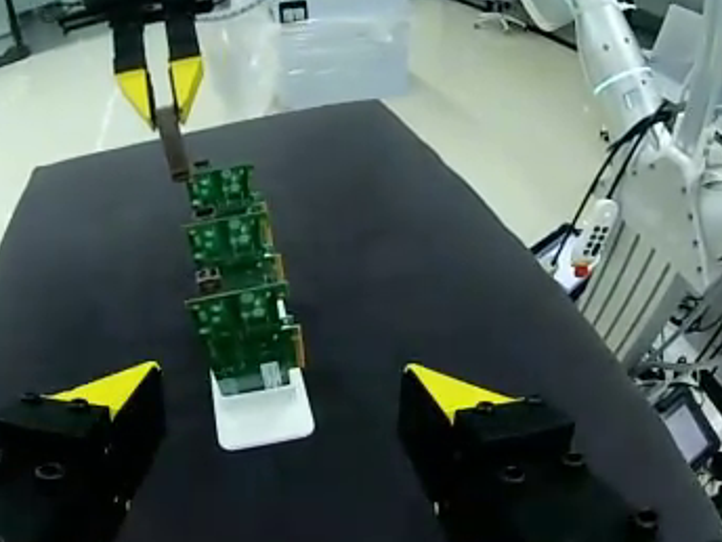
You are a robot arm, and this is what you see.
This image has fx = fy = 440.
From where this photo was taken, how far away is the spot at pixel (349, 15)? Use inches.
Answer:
87.1 in
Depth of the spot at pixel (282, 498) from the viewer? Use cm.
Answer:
30.9 cm
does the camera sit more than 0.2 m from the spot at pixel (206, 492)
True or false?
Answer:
true
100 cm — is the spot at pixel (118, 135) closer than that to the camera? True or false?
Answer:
false
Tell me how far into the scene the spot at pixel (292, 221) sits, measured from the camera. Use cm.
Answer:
55.9 cm
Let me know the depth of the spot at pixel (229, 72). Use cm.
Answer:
296.6 cm
